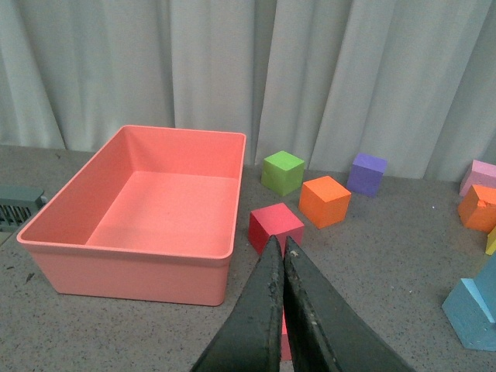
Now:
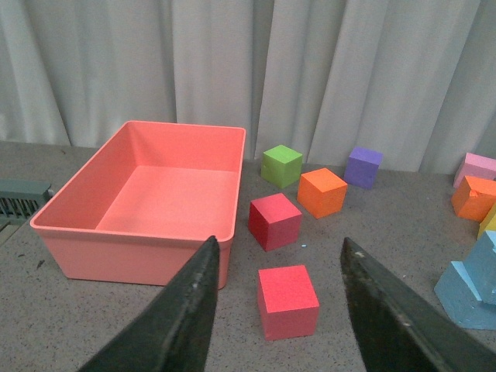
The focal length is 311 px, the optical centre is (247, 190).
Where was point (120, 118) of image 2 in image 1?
[116, 121]
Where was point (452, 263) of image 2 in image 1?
[462, 280]
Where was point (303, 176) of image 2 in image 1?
[305, 184]
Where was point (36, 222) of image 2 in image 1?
[23, 237]
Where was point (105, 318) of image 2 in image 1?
[97, 337]
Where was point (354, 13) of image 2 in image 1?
[359, 16]
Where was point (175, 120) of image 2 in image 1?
[173, 124]
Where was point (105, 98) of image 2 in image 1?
[101, 101]
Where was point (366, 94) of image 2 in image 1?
[371, 99]
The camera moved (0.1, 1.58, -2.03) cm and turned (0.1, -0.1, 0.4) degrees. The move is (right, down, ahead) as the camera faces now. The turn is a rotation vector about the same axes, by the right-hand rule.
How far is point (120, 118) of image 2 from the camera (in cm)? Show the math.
Same point in image 1: (116, 121)
Lens distortion: small
With the camera's turn undone = (116, 121) rotated by (-0.1, 0.1, -0.4) degrees = (116, 123)
Parallax in y = 123 − 118 = 5 px, too small to triangulate
Estimated depth ≈ 72.0 cm
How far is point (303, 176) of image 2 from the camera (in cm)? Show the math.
Same point in image 1: (305, 184)
Lens distortion: small
With the camera's turn undone = (305, 184) rotated by (-0.1, 0.1, -0.4) degrees = (306, 184)
Parallax in y = 184 − 176 = 8 px, too small to triangulate
Estimated depth ≈ 56.5 cm
